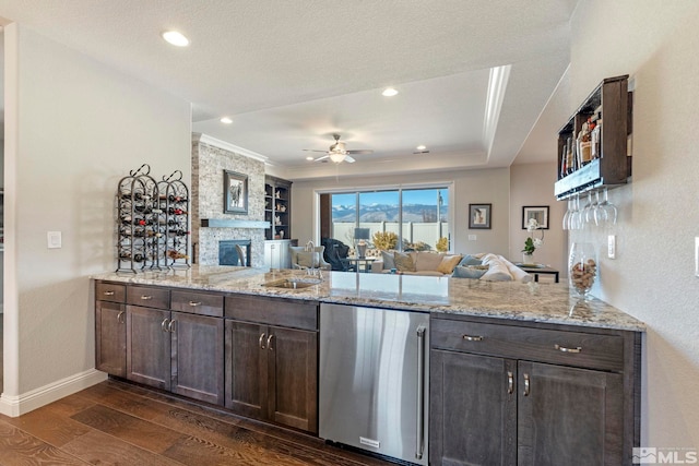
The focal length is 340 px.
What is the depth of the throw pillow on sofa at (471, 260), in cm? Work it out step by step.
Opposite edges: (459, 262), (482, 261)
Actual size ~ 33.5 cm
Apparent size = sqrt((482 - 459)**2 + (262 - 261)**2) = 23 px
Distance from the camera = focal length * actual size / apparent size = 340 * 33.5 / 23 = 495.2 cm
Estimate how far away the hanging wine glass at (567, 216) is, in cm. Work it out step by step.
Opposite edges: (568, 199), (566, 230)
Actual size ~ 19.0 cm
Apparent size = sqrt((568 - 566)**2 + (230 - 199)**2) = 31 px
Distance from the camera = focal length * actual size / apparent size = 340 * 19.0 / 31 = 208.4 cm
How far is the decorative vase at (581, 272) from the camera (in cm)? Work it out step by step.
Opposite edges: (583, 242), (583, 295)
Actual size ~ 28.3 cm
Apparent size = 295 - 242 = 53 px
Distance from the camera = focal length * actual size / apparent size = 340 * 28.3 / 53 = 181.5 cm
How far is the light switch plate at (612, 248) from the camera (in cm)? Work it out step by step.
Opposite edges: (611, 234), (611, 259)
Actual size ~ 11.4 cm
Apparent size = 259 - 234 = 25 px
Distance from the camera = focal length * actual size / apparent size = 340 * 11.4 / 25 = 155.0 cm
